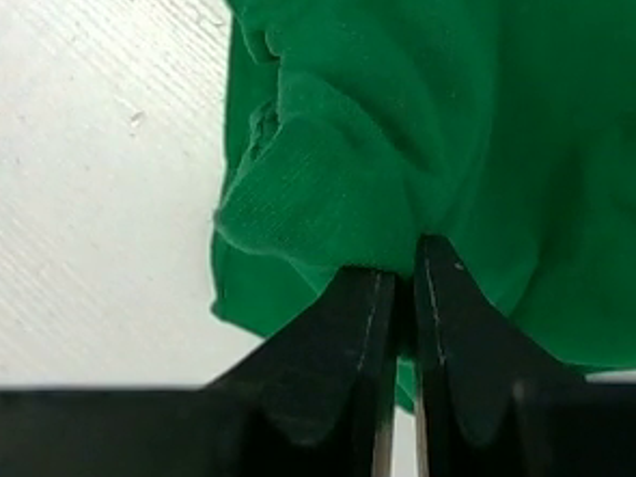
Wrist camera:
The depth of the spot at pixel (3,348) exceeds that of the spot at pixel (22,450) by 350 millimetres.
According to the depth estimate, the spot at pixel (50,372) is 385 millimetres from the camera.
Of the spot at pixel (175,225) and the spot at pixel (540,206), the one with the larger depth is the spot at pixel (175,225).
